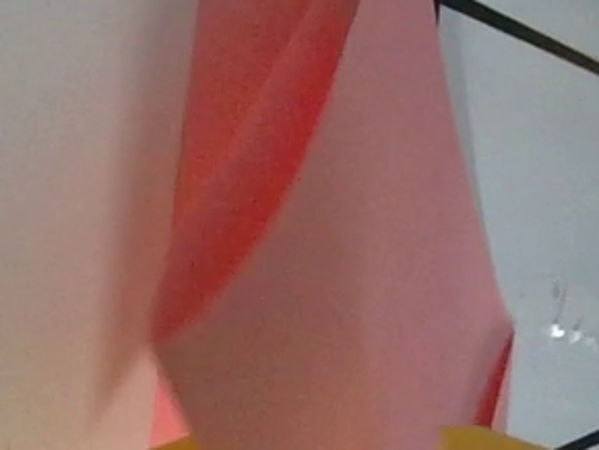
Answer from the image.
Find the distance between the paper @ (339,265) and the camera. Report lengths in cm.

13.2 cm

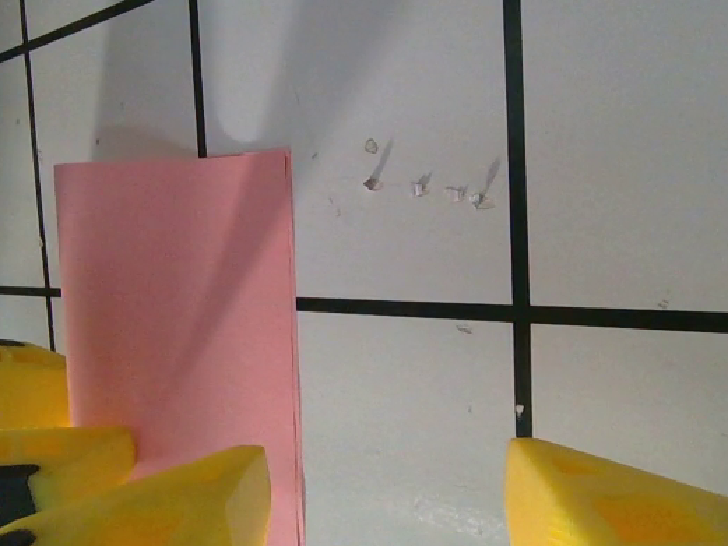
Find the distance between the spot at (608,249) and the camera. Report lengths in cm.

11.2 cm

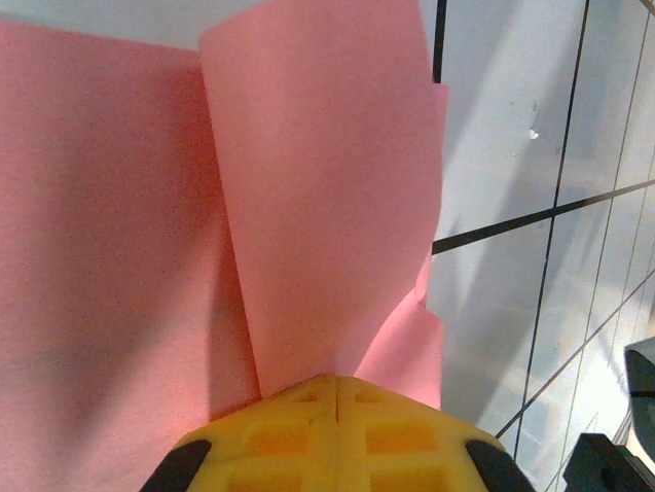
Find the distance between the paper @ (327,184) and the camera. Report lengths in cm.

7.9 cm

